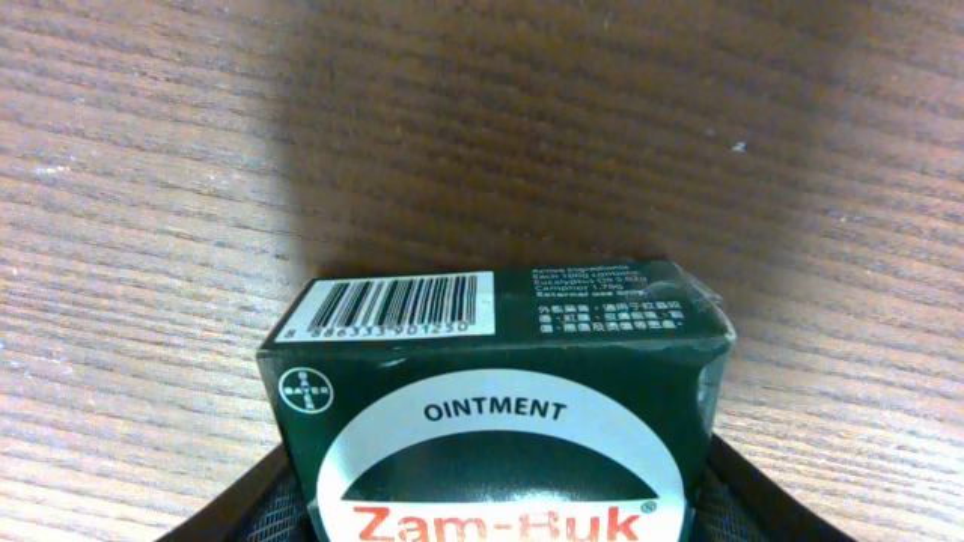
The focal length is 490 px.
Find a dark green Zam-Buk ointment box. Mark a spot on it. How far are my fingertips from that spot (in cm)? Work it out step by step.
Where the fingertips would meet: pixel (479, 445), depth ≈ 9.5 cm
Dark green Zam-Buk ointment box: pixel (493, 398), depth ≈ 6.3 cm
Forward = object depth − fingertip depth = 6.3 − 9.5 = -3.2 cm
Right of the fingertips ≈ 0.2 cm
Down from the fingertips ≈ -1.7 cm
Straight-line distance = √(forward² + right² + down²) = √((-3.2)² + 0.2² + (-1.7)²) = 3.6 cm
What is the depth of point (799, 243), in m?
0.08
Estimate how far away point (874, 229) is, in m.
0.08
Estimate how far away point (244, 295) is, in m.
0.09
